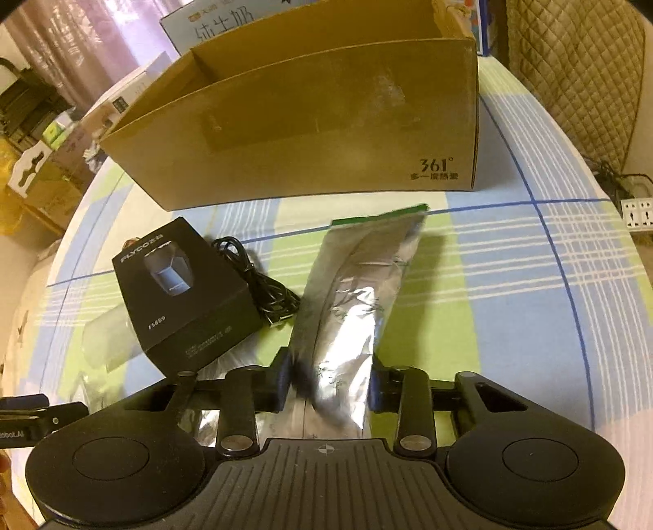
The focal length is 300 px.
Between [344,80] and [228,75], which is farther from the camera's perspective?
[228,75]

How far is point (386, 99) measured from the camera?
0.160m

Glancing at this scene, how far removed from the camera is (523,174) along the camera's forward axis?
0.211 meters

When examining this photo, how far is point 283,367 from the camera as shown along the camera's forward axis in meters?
0.111

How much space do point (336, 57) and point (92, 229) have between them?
1.528 feet

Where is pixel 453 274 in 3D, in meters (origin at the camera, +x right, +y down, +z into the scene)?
(0.085, -0.005, 0.192)

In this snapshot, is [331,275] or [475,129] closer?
[331,275]

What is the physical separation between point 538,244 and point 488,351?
0.091 m

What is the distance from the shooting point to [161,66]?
39.7 cm

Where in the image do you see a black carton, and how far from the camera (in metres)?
[183, 289], 0.183 metres

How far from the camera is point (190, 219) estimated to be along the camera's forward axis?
0.302m

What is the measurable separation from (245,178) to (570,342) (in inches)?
11.06

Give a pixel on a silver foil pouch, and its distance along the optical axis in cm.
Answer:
(359, 293), 12.5 cm

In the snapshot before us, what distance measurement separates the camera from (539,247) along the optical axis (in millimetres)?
179

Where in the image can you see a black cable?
(261, 281)

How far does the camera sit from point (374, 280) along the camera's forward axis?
0.125 meters

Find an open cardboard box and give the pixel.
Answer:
(310, 134)

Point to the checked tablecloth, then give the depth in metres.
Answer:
[509, 285], 0.175 metres

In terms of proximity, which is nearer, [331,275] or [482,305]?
[331,275]

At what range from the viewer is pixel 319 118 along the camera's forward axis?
0.598ft

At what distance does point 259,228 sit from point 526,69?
554mm

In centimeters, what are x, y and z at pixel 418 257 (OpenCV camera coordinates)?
(6.4, -1.7, 20.5)
